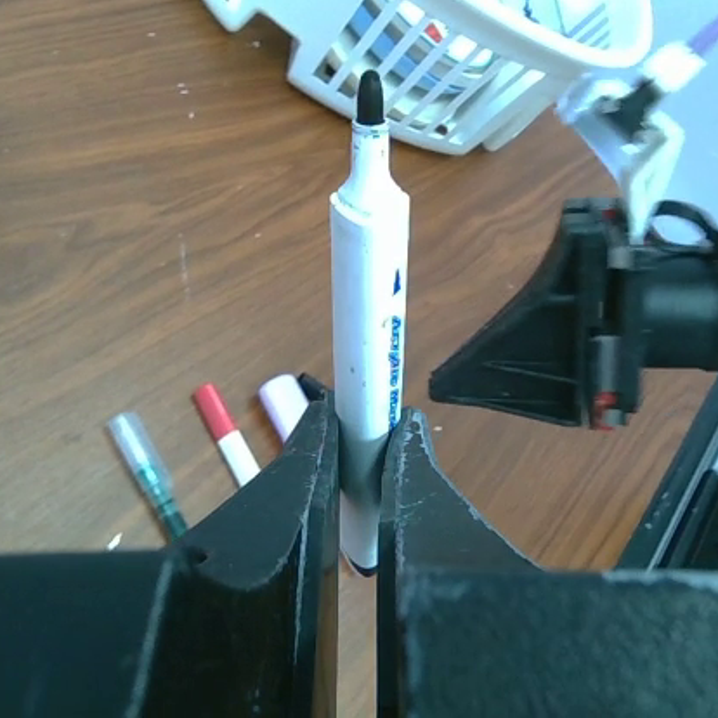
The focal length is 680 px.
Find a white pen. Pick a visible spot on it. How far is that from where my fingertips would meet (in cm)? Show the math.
Where the fingertips would meet: pixel (367, 419), depth ≈ 14.8 cm
White pen: pixel (368, 214), depth ≈ 10.2 cm
Forward = object depth − fingertip depth = 10.2 − 14.8 = -4.6 cm
Right of the fingertips ≈ 0.3 cm
Down from the fingertips ≈ -3.8 cm
Distance = √(forward² + right² + down²) = √((-4.6)² + 0.3² + (-3.8)²) = 6.0 cm
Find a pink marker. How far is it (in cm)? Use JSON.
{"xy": [233, 448], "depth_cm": 35.9}
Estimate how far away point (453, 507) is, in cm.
8.9
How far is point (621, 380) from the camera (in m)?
0.303
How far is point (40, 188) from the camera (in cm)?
37.4
